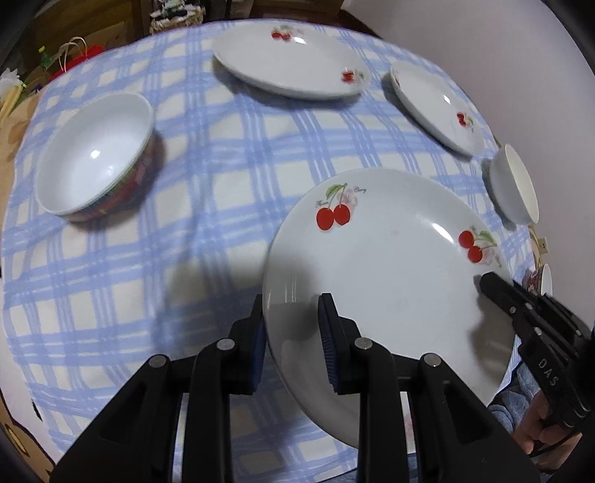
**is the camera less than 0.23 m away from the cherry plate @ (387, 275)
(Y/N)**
Y

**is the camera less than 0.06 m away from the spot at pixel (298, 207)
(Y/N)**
N

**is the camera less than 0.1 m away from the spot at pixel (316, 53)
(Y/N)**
N

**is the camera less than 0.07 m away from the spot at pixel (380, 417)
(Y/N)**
Y

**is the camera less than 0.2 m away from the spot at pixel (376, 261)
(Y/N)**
Y

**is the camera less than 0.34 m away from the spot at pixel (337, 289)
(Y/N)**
Y

